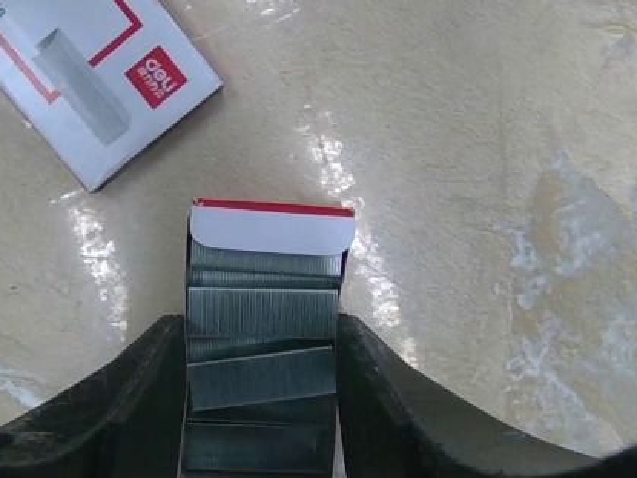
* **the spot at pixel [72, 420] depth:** 8 centimeters.
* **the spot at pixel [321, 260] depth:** 14 centimeters.
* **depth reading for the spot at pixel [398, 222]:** 15 centimeters.
